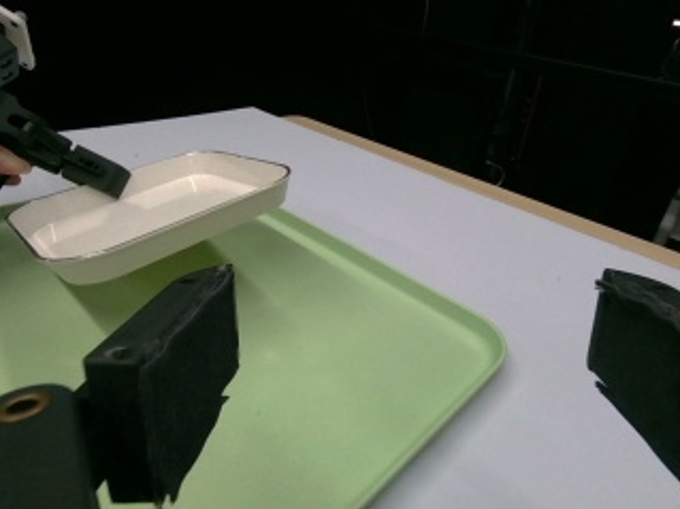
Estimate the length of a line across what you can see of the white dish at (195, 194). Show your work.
Real size ≈ 16.9 cm
Opposite edges: (33, 252), (289, 171)
Size in the image = √((289 − 33)² + (252 − 171)²) = 269 px
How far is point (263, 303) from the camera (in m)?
0.319
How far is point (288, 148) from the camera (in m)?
0.627
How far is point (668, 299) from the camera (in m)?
0.081
